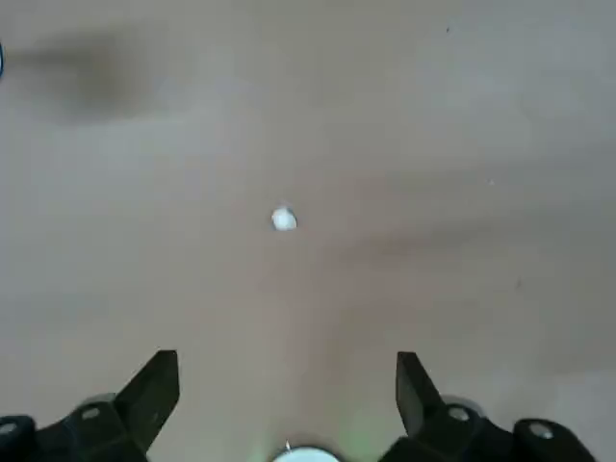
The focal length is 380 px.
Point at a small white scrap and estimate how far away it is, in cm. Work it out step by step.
Position in the image: (283, 217)
Edges: (281, 207), (286, 230)
Apparent span = sqrt((286 - 281)^2 + (230 - 207)^2) = 24 px
True span: about 3.6 cm
Distance = focal length * true span / apparent span = 380 * 3.6 / 24 = 57.0 cm
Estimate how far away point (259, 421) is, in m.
0.640
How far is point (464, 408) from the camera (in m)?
0.097
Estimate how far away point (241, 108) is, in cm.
51.9
